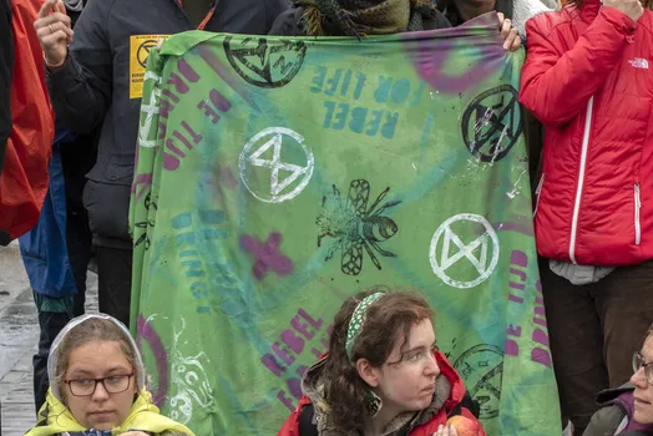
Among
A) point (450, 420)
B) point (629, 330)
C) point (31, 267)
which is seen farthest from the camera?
point (31, 267)

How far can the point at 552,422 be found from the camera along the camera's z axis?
9085mm

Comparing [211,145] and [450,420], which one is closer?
[450,420]

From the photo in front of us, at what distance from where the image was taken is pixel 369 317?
781 cm

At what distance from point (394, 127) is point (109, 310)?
1.55 metres

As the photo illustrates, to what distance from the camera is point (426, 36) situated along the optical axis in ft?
31.0

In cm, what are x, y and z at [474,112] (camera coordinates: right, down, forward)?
(51, -36, 942)

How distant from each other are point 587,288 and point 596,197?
410mm

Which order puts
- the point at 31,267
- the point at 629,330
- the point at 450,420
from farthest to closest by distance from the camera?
1. the point at 31,267
2. the point at 629,330
3. the point at 450,420

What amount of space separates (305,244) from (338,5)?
33.0 inches

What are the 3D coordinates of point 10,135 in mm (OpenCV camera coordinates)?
(-1130, -296, 9811)

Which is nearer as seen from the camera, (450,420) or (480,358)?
(450,420)

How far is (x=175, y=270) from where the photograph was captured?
372 inches

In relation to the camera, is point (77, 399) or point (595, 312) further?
point (595, 312)

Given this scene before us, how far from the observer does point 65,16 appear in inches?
376

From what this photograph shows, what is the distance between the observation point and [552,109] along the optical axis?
8.84m

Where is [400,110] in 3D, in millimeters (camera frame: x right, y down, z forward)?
(257, -374, 9507)

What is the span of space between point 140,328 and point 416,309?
1884mm

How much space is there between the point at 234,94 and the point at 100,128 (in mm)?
1532

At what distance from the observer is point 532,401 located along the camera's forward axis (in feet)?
29.9

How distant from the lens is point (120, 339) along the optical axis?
7.75 meters

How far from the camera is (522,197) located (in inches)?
365

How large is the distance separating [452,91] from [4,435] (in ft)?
10.6
